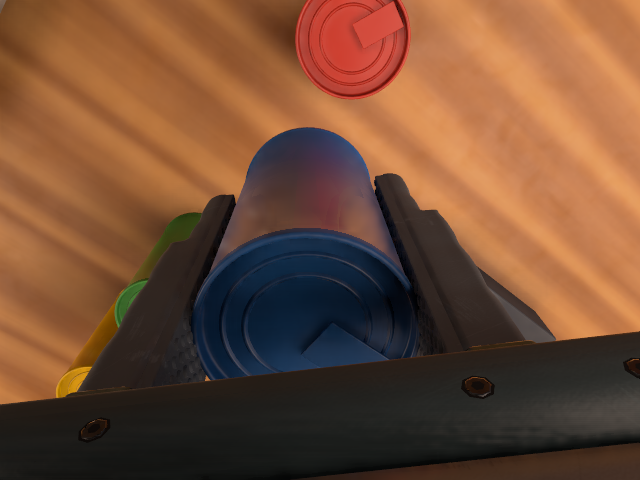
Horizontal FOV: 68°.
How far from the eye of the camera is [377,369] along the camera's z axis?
0.252 ft

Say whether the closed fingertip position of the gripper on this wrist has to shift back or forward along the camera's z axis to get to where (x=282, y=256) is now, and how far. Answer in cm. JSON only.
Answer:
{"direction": "back", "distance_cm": 8.8}

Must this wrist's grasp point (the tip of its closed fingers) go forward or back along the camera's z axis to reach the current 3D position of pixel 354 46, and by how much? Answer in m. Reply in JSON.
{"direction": "forward", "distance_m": 0.049}

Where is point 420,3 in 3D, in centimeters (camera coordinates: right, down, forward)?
(7.5, -17.6, 35.3)

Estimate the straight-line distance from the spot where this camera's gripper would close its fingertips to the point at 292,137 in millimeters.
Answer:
33

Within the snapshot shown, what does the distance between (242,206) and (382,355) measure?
65 mm

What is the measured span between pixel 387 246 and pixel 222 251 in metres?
0.045

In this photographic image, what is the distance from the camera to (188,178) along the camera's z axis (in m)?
0.407

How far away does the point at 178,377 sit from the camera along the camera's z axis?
0.112 metres

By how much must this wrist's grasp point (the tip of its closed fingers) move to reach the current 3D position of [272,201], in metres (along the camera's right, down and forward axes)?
(-0.009, 0.002, -0.068)

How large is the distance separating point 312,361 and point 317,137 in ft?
0.357

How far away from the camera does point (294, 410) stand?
0.233ft

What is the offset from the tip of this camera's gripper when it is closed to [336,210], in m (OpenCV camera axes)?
(0.010, 0.005, -0.076)

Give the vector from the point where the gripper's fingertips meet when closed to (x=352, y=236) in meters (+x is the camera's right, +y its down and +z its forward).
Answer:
(0.013, 0.012, -0.091)

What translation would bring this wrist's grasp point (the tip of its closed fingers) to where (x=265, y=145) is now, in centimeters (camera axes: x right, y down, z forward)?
(-2.0, -3.1, 1.4)

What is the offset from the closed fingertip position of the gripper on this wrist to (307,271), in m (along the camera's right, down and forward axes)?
(0.002, 0.021, -0.085)

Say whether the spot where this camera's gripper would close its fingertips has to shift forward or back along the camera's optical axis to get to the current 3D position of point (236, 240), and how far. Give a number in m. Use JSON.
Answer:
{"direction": "back", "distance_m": 0.082}

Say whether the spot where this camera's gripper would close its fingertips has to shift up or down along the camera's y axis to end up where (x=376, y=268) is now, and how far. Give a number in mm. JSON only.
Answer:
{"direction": "down", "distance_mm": 20}

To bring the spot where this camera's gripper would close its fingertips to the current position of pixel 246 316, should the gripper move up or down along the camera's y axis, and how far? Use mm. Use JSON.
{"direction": "down", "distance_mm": 33}

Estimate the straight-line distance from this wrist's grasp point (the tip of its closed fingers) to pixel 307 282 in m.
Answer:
0.087
